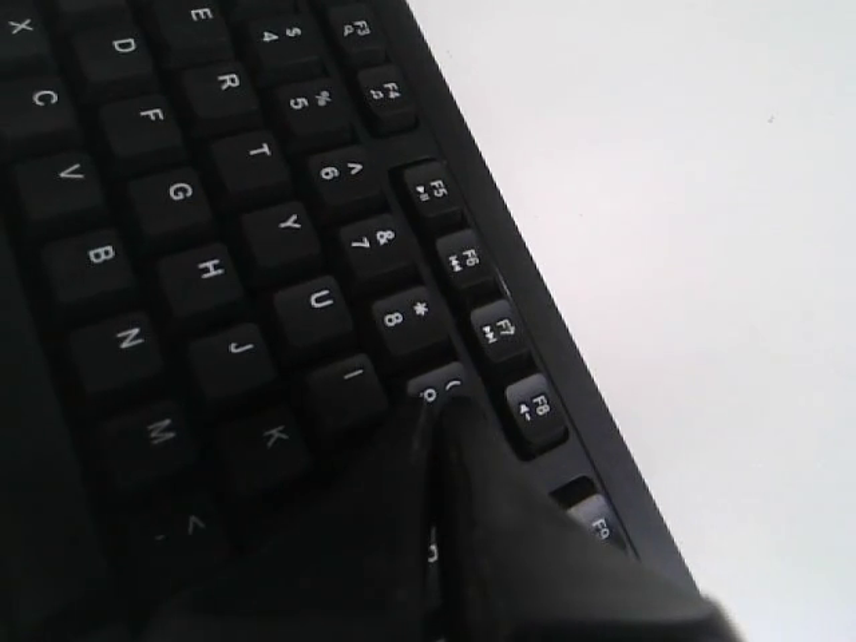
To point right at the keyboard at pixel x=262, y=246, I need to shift 1.5 inches left and 1.3 inches up.
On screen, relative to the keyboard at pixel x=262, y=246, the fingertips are lower.
